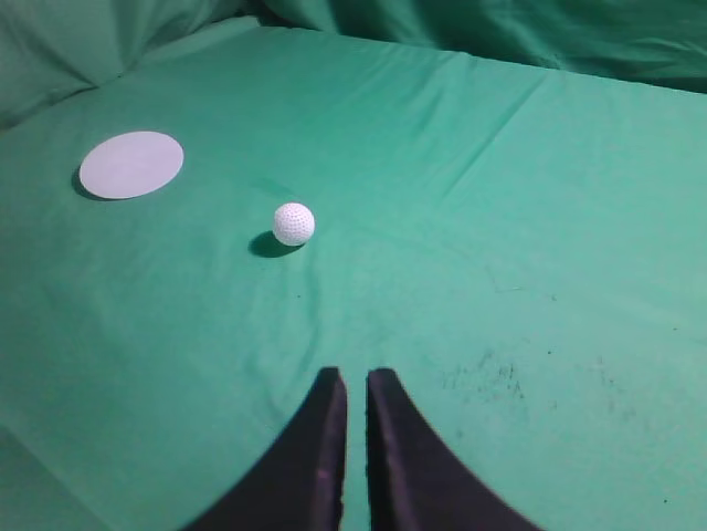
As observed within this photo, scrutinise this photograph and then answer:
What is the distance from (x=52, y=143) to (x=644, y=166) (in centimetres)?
71.5

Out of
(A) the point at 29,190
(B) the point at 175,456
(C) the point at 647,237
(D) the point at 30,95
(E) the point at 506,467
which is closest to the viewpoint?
(E) the point at 506,467

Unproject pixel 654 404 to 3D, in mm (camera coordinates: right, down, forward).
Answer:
(196, 104, 360)

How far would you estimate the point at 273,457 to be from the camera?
7.9 cm

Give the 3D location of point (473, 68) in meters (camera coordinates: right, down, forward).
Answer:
(0.158, -0.239, 0.731)

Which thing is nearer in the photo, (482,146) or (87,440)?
(87,440)

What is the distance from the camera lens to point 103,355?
1.467 ft

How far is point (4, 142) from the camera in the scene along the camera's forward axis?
2.448 feet

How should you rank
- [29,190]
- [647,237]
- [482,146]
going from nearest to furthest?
1. [647,237]
2. [482,146]
3. [29,190]

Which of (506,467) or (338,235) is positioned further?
(338,235)

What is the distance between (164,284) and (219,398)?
14.7 centimetres

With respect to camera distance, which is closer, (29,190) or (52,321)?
(52,321)

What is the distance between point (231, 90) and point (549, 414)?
0.620 m

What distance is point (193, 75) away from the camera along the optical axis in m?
0.834

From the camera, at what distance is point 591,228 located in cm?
48.5

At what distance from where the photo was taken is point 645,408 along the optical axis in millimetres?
358

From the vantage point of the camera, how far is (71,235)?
576 millimetres

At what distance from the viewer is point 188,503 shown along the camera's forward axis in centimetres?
34.9

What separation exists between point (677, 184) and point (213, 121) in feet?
1.785

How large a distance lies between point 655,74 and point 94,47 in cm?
76.6

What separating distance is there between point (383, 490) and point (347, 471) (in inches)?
11.07

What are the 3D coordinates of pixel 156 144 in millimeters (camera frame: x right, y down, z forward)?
(-250, -127, 681)

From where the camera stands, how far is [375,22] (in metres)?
0.844
